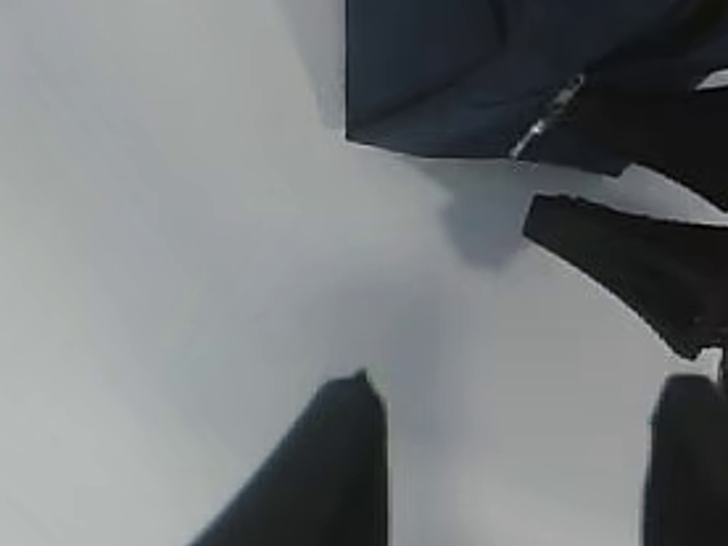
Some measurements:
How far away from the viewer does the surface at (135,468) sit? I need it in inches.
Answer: 18.8in.
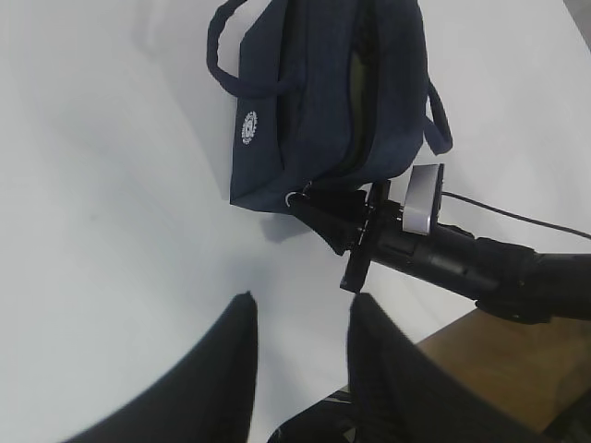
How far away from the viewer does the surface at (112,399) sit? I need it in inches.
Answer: 16.9in.
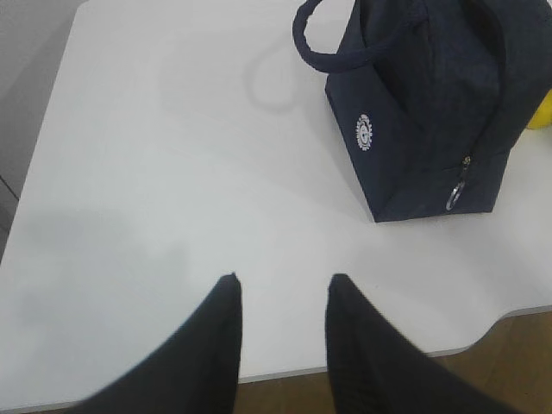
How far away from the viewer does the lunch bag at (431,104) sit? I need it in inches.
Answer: 12.8in.
